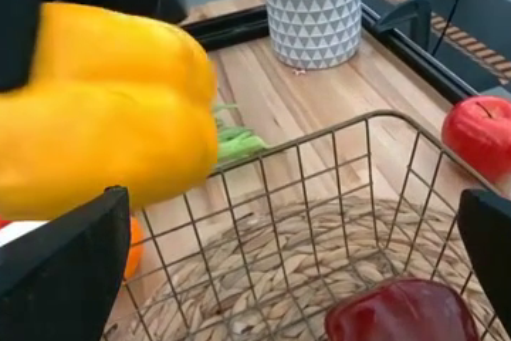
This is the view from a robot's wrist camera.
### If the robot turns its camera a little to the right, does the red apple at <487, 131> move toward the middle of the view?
Yes

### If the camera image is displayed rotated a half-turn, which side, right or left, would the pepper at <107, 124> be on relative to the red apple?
Right

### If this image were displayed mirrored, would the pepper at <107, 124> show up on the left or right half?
Right

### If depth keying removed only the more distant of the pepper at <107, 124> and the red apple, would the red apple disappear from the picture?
Yes

